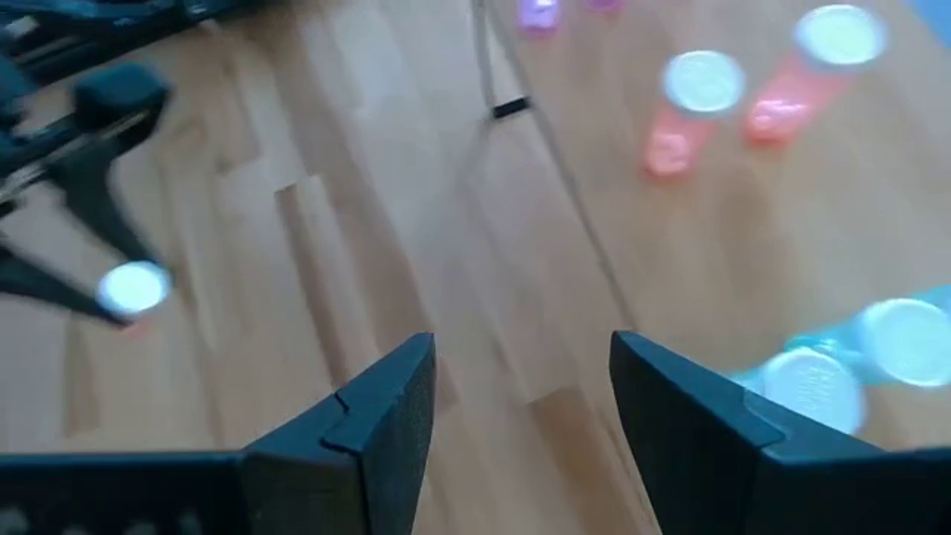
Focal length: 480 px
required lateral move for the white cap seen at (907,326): right
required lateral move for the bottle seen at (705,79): right
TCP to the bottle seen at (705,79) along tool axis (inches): 3.7
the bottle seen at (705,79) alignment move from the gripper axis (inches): right by 2.8, then up by 2.3
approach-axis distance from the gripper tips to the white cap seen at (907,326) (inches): 1.3
